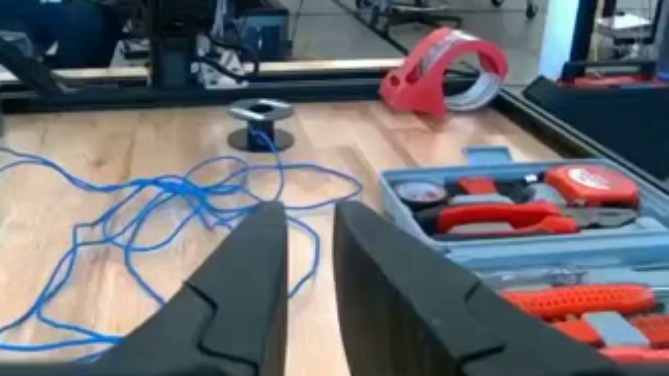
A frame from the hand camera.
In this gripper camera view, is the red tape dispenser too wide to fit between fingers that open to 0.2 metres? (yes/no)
No.
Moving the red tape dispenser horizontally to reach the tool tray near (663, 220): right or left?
right
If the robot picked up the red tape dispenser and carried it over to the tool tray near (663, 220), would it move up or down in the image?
down
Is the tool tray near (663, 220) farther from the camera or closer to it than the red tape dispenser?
closer
